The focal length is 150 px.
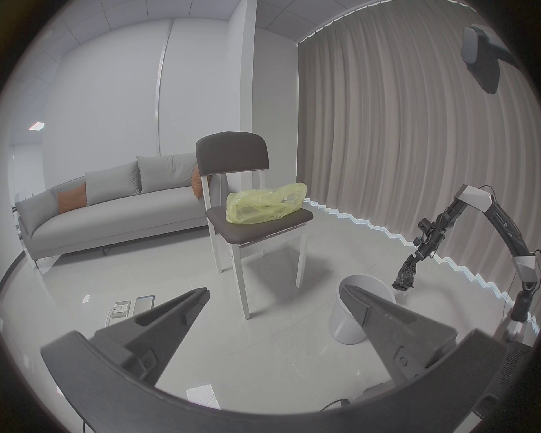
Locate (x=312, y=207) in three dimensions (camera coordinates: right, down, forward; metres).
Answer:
(0.602, -0.151, 2.100)

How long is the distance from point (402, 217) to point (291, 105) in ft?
7.30

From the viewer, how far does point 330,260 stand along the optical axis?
38.81 inches

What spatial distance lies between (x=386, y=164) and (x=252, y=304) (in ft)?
5.50

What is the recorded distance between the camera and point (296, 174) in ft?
8.11

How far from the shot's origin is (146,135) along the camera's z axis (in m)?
1.24

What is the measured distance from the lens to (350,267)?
901 mm

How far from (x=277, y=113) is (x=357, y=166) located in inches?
55.67

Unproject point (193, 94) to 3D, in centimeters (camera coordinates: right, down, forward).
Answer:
(-95.0, -151.0, 131.6)

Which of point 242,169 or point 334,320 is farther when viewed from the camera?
point 242,169

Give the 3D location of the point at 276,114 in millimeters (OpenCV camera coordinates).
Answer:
(83, -1569, 1937)

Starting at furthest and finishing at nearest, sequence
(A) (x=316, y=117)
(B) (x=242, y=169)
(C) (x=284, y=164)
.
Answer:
1. (C) (x=284, y=164)
2. (A) (x=316, y=117)
3. (B) (x=242, y=169)

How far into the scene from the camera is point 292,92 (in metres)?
1.91

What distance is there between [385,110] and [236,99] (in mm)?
1468

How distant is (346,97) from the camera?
53.64 inches

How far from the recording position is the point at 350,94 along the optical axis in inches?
49.86

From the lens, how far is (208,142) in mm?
600

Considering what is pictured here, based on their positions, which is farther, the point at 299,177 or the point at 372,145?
the point at 299,177

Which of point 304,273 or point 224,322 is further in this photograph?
point 304,273

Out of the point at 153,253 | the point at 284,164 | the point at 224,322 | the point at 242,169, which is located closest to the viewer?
the point at 224,322

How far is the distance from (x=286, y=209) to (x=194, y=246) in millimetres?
954

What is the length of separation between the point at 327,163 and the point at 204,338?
2149 mm

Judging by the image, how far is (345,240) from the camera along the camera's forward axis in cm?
123.6
